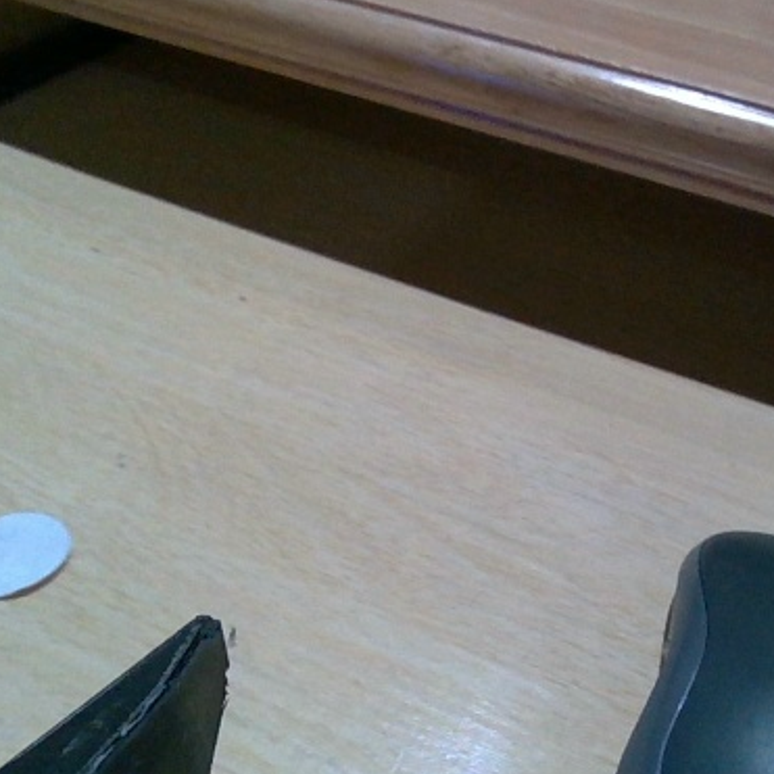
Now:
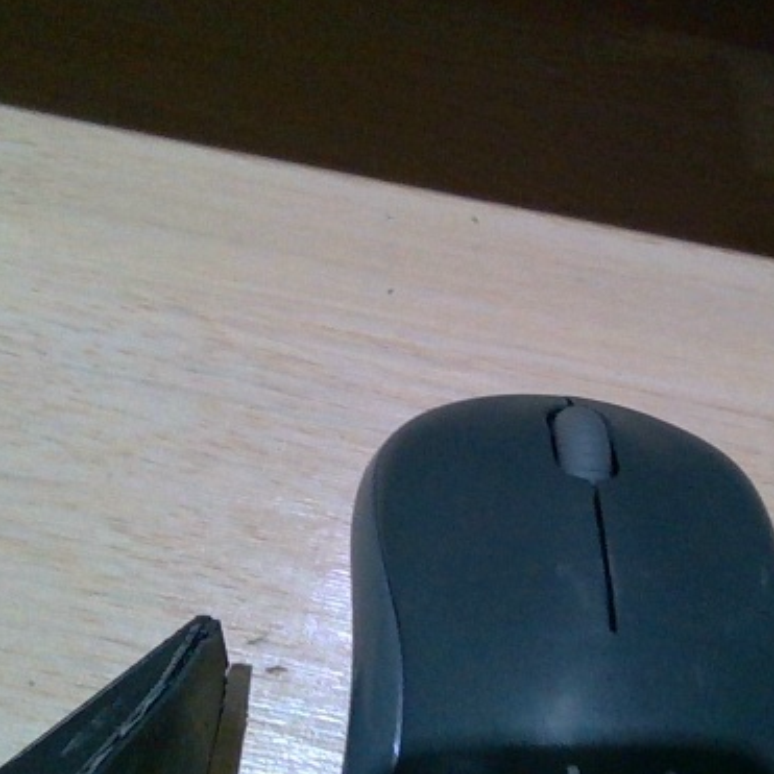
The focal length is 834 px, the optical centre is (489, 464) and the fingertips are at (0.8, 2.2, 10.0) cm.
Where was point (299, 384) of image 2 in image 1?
[676, 513]
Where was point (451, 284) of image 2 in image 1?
out of view
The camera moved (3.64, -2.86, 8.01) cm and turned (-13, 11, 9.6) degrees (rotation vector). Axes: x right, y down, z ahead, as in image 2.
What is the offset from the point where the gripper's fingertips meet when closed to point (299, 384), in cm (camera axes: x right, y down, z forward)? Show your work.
In image 1: (676, 513)
Lens distortion: small
Without the rotation = (676, 513) rotated by (13, -11, -9.6) degrees = (504, 305)
Shift in x = 504 - 299 = 205 px
Pixels from centre = 504 - 489 = 15 px
Depth = (focal length · move right - pixels from centre · move ahead) / shift = (834 · 3.64 - 15 · 8.01) / 205 = (3035.76 - 120.15) / 205 = 2915.61 / 205 = 14.2 cm
Right of the camera = (x - centre x) · depth / focal length = (299 - 489) · 14.2 / 834 = -3.2 cm
Down from the camera = (y - centre y) · depth / focal length = (384 - 464) · 14.2 / 834 = -1.4 cm
Offset = (right, down, depth) - fingertips = (-3.2, -1.4, 14.2) - (0.8, 2.2, 10.0) = (-4.0, -3.6, 4.2) cm
Between the fingers? no
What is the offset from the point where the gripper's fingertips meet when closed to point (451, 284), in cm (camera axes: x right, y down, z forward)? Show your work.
In image 1: out of view, so can't triangulate
Estimated depth ≈ 15.7 cm
Right of the camera = (x - centre x) · depth / focal length = (451 - 489) · 15.7 / 834 = -0.7 cm
Down from the camera = (y - centre y) · depth / focal length = (284 - 464) · 15.7 / 834 = -3.4 cm
Offset = (right, down, depth) - fingertips = (-0.7, -3.4, 15.7) - (0.8, 2.2, 10.0) = (-1.5, -5.6, 5.7) cm
Between the fingers? no
